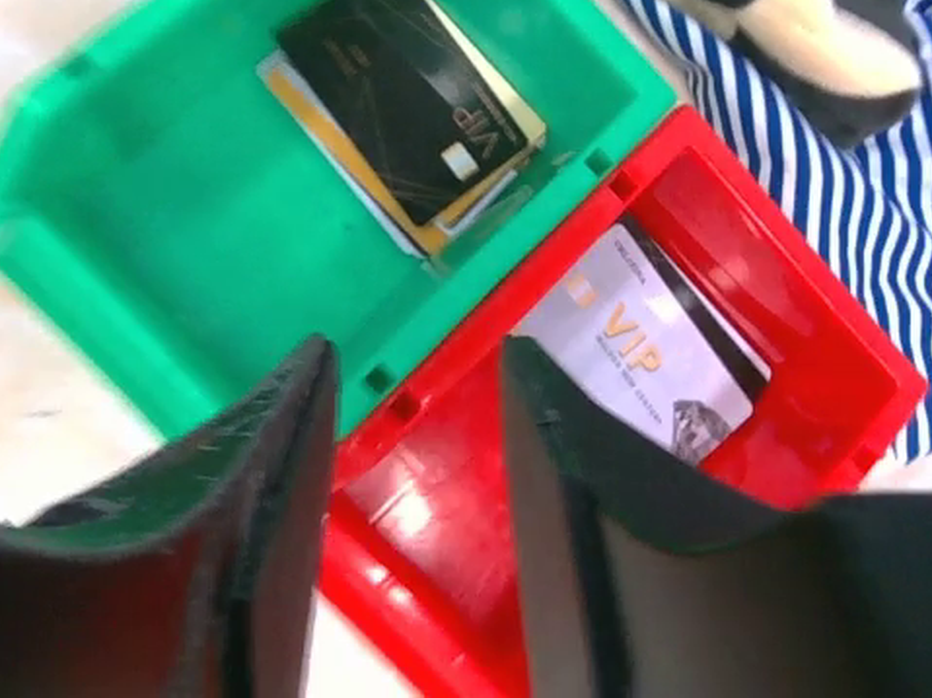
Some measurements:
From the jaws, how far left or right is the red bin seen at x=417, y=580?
It comes to 0.5 cm to the left.

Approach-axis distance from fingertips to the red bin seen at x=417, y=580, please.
Still 0.8 cm.

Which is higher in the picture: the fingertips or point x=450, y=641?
In the picture, the fingertips appear higher than point x=450, y=641.

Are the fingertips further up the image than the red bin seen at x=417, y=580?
Yes.

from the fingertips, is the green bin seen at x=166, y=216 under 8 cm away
no

